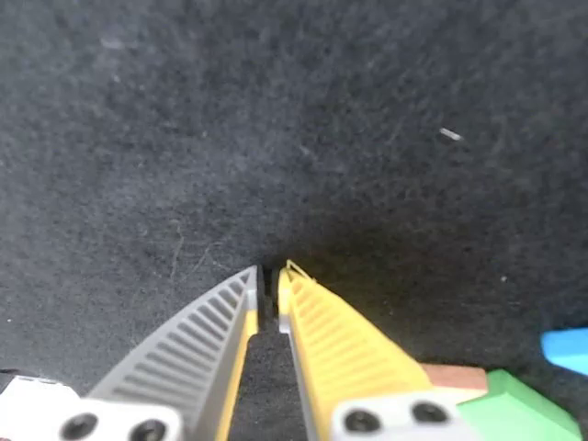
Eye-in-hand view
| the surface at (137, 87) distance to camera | 77 mm |
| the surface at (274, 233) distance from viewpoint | 97 mm |
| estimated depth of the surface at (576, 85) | 63 mm |
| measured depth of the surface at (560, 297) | 93 mm |
